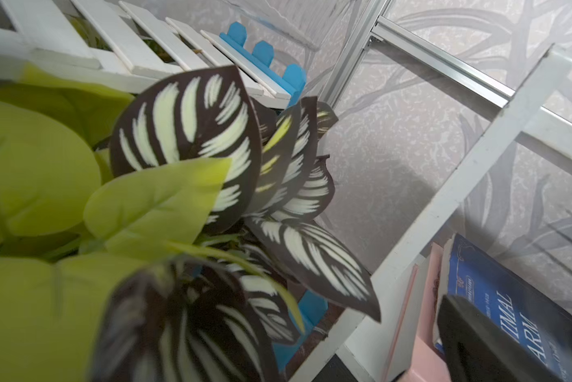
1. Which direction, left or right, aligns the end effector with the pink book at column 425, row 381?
Right.
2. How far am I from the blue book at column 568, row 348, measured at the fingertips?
253 mm.
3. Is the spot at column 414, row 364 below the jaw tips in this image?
Yes.
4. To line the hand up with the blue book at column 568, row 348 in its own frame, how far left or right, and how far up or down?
204 mm to the right, 135 mm down.
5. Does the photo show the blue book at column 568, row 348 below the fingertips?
Yes.
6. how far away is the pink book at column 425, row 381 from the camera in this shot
152 mm.
